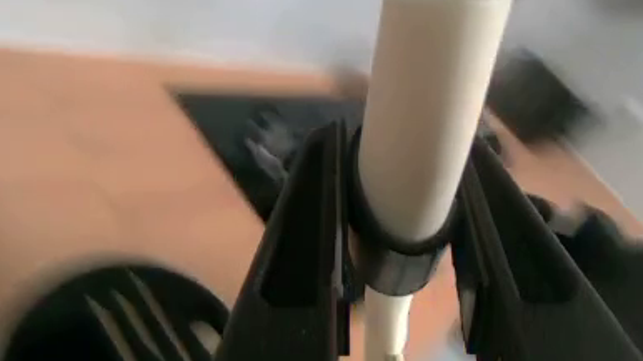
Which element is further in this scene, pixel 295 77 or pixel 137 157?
pixel 295 77

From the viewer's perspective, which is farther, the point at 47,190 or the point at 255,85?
the point at 255,85

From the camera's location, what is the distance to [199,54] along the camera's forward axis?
0.77m

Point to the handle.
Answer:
(432,95)

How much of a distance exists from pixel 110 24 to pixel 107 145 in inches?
7.22

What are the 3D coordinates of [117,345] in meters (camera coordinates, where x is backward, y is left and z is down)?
(-0.292, 0.106, 0.086)

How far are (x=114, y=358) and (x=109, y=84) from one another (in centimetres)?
53.7

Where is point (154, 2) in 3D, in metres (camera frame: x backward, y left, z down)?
(-0.723, 0.220, -0.236)

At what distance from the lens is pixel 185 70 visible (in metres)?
0.78

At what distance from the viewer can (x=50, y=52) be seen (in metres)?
0.70

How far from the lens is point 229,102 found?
2.602 ft

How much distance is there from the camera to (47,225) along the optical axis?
1.828 ft

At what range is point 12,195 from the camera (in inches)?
21.74

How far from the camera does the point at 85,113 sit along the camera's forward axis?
0.69m

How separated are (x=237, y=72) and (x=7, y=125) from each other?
12.72 inches

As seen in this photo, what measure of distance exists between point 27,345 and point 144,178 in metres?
0.41

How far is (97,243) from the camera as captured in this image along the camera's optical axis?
0.57 meters
